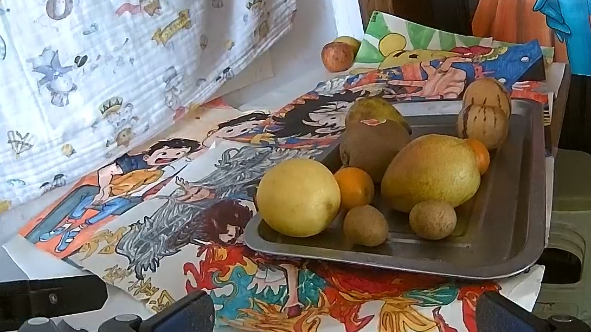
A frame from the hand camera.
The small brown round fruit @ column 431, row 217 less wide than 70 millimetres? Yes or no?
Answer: yes
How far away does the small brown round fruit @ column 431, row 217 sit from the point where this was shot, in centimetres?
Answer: Around 24.7 centimetres.
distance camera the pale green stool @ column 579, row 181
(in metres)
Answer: That's 0.748 metres.
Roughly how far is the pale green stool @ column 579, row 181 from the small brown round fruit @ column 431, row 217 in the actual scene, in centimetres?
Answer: Straight line: 66.7 centimetres.
